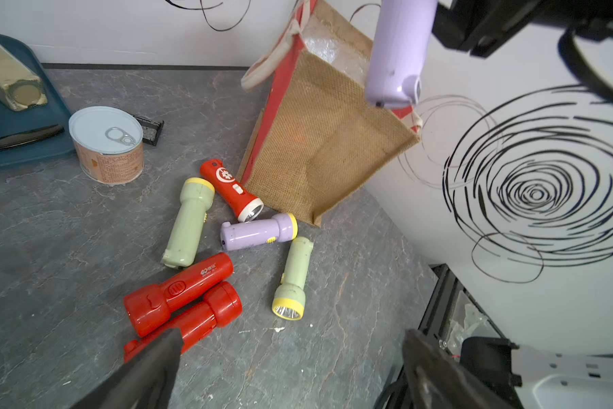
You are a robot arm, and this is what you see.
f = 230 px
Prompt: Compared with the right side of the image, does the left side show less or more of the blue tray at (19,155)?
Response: more

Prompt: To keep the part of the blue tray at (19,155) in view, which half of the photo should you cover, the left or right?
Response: right

